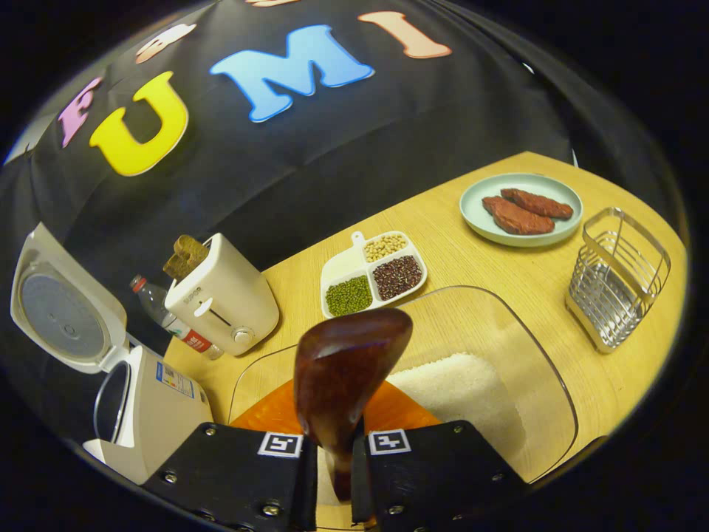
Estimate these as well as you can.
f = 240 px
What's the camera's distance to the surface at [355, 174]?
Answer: 542 mm
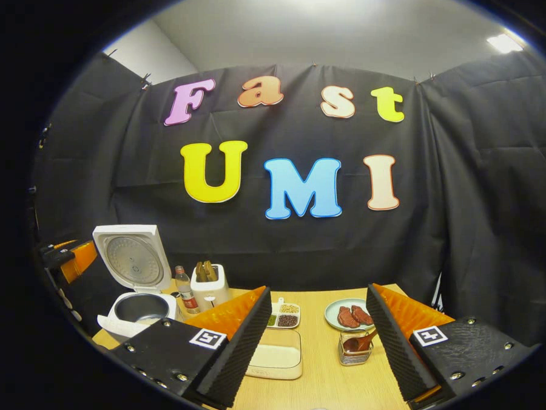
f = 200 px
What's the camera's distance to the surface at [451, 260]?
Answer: 618 mm
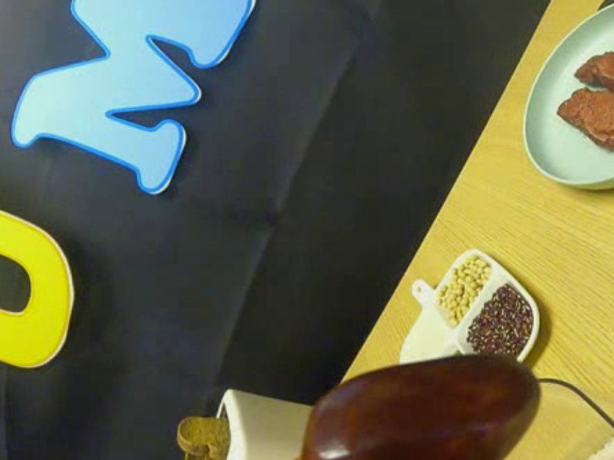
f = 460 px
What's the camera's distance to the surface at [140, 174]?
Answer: 603 mm
